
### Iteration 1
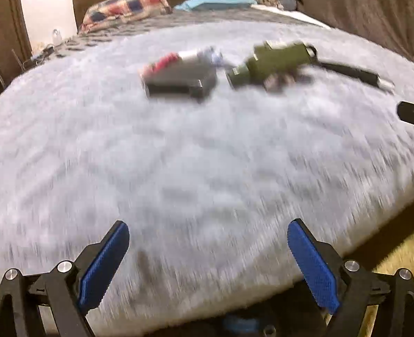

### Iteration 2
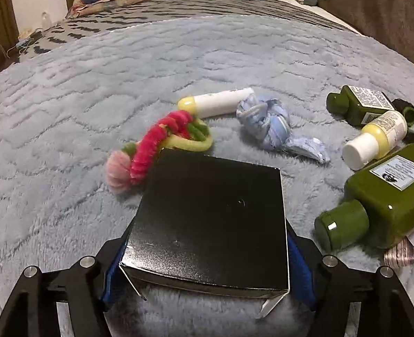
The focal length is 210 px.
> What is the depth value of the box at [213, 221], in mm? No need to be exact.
94
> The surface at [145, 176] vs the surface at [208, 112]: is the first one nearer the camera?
yes
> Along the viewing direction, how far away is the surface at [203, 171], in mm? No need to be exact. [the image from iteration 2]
112
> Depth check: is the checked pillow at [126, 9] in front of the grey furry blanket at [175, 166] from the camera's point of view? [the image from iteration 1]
no
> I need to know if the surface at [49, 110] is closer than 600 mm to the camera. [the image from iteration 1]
yes
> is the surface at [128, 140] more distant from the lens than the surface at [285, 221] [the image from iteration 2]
yes
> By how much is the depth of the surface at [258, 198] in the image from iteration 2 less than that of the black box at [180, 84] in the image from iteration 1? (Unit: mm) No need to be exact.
125
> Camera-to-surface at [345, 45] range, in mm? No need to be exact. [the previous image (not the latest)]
480
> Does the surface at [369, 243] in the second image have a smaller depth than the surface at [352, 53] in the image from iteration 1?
yes
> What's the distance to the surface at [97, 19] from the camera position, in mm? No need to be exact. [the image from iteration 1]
1068
